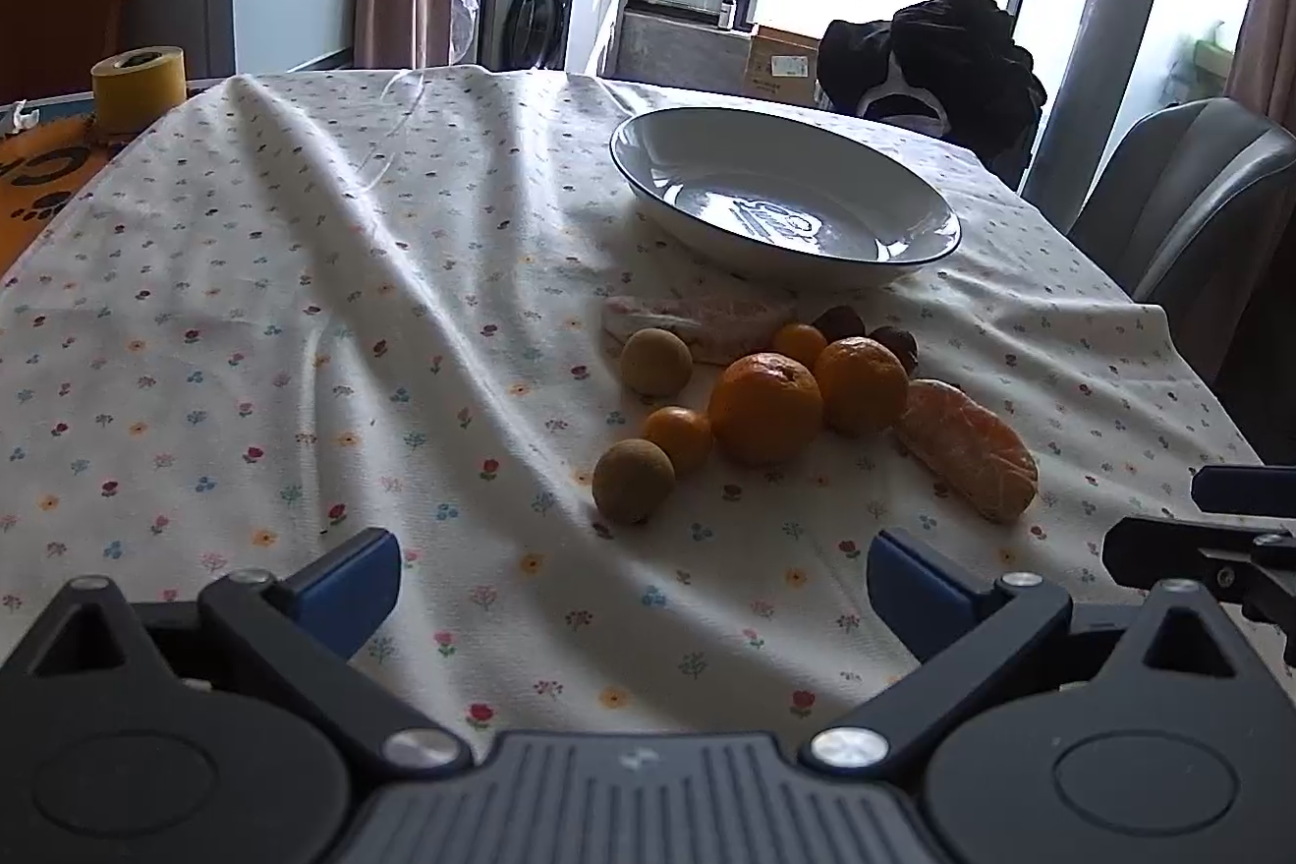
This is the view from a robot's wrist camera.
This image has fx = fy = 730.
Suppose a detector swapped the horizontal pixel positions of the yellow tape roll at 139,84 and the small brown fruit at 635,475, with x growing rightward. Would the x-value it gives the yellow tape roll at 139,84 be too large or too small?
too large
Judging sizes from this photo as if everything were the same distance away, would you overestimate or underestimate the size of the small brown fruit at 635,475 relative to the yellow tape roll at 139,84?
overestimate
At a constant speed, which of the yellow tape roll at 139,84 or the small brown fruit at 635,475 would the camera reach sooner if heading straight for it?
the small brown fruit
Sweeping your gaze up the frame from its lower edge, which would you notice first, the small brown fruit at 635,475 or the yellow tape roll at 139,84?
the small brown fruit
If the yellow tape roll at 139,84 rolls and bumps the small brown fruit at 635,475, does the small brown fruit at 635,475 get pushed left or right as the camera sees it?
right
